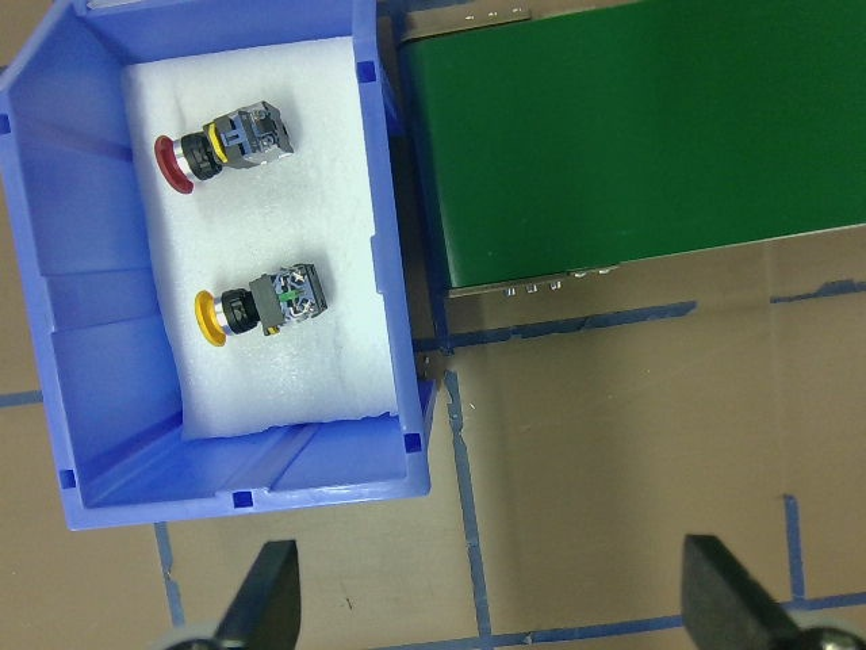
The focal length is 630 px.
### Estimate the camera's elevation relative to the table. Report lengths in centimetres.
44.8

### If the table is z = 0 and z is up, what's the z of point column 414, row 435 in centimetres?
11.8

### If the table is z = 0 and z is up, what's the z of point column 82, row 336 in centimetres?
9.3

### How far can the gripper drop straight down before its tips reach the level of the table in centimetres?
29.6

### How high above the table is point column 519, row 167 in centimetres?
5.7

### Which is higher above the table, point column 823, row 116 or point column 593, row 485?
point column 823, row 116

